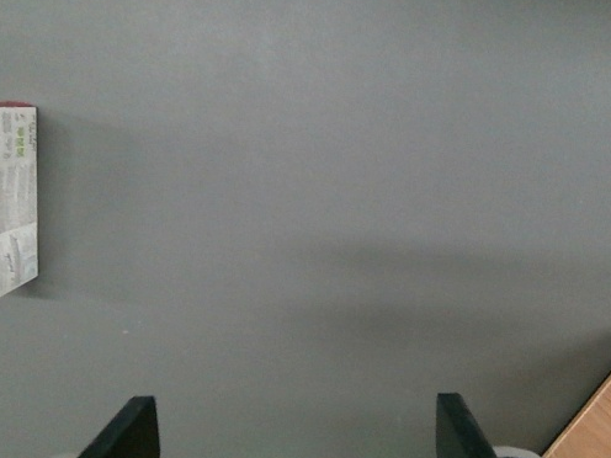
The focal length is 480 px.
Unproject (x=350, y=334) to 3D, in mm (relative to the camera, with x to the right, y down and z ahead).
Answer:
(60, 140, 628)

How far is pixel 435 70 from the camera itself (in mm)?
547

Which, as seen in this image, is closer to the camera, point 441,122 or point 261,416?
point 441,122

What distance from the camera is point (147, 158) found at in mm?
587

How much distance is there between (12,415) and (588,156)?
84.0cm

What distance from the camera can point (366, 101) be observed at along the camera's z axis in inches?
21.99

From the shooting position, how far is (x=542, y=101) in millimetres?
548

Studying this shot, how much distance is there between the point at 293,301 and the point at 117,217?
0.801ft

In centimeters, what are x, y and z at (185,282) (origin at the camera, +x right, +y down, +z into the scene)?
(-15.4, 7.0, 62.2)

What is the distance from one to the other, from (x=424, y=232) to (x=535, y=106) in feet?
0.639

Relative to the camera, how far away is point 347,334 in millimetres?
628

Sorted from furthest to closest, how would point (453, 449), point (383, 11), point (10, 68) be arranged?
point (10, 68) → point (383, 11) → point (453, 449)

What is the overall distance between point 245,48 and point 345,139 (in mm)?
153

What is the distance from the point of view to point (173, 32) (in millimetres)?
553

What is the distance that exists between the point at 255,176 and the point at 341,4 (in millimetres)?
217

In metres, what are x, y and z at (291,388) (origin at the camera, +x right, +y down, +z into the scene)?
(-0.019, 0.220, 0.651)

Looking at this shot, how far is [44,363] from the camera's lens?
2.166 feet

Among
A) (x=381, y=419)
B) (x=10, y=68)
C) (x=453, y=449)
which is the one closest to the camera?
(x=453, y=449)

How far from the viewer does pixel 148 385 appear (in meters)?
0.661

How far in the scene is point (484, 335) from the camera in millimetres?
619

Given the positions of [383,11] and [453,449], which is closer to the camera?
[453,449]

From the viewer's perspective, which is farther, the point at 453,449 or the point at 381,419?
the point at 381,419

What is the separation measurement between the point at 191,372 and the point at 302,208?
0.903ft
